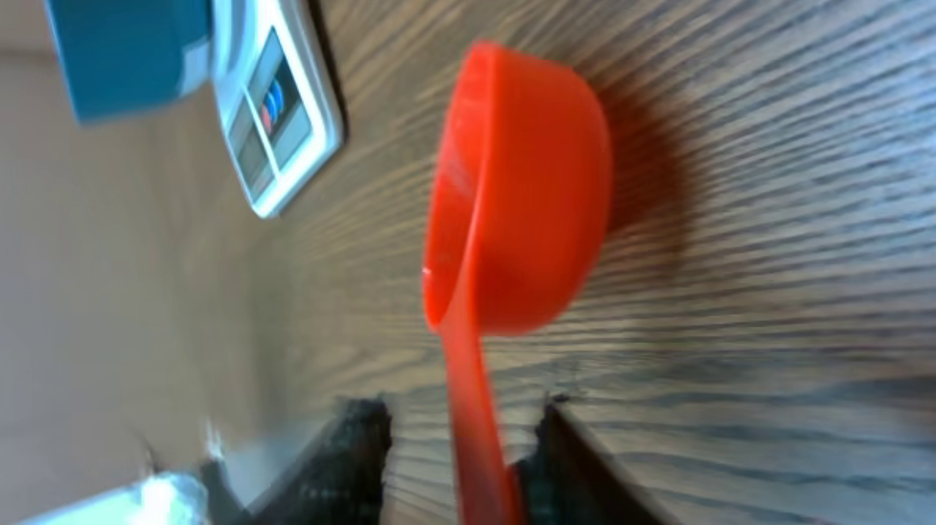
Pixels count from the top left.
> How far do the arm's fingertips sit from the scale seen at (169, 24) (centimetres)?
24.4
> What's the left-right and up-down distance between where the gripper is pointing and the orange scoop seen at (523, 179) (centimetres)?
right by 1.0, up by 4.3
> How far ahead along the tool axis is the orange scoop from the TCP (centimetres)?
1.5
